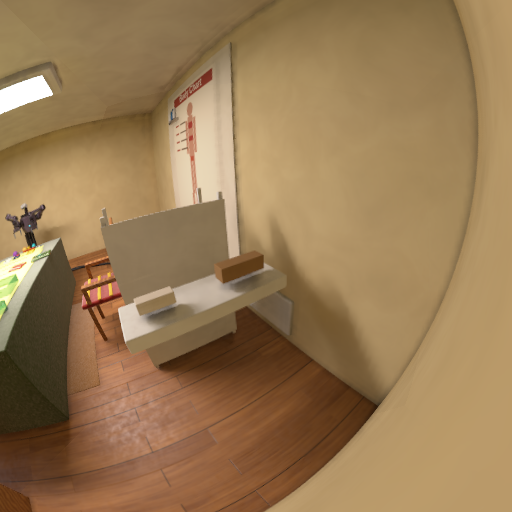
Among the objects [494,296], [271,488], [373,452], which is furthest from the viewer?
[271,488]

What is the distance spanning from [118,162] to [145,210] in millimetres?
1225

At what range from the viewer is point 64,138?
268.1cm

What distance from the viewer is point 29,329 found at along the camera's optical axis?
0.946m

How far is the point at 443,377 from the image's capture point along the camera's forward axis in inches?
4.02

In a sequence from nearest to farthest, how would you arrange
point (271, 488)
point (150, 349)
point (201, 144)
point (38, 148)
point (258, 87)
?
point (271, 488) < point (258, 87) < point (150, 349) < point (201, 144) < point (38, 148)

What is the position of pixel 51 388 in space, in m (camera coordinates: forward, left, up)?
(0.900, 1.500, -0.972)

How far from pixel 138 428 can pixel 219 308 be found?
1122 mm

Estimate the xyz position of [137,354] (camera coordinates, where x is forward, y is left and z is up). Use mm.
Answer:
(1635, 1055, -877)

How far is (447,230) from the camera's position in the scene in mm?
649

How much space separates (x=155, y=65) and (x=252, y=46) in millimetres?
1325

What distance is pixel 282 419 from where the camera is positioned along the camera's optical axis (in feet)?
3.789

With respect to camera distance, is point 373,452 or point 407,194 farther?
point 407,194

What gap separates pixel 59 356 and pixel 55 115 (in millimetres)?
3382

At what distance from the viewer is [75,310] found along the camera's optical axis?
6.859 ft

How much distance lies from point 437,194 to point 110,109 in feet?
14.619

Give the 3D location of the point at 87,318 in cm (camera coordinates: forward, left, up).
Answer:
(198.7, 197.4, -73.2)

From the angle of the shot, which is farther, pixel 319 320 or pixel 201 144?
pixel 201 144

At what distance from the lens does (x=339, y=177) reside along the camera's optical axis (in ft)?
3.337

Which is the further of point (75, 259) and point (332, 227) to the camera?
point (75, 259)

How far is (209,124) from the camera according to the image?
1.818 m

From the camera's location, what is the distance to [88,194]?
3.424 metres

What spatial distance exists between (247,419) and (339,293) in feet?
3.315
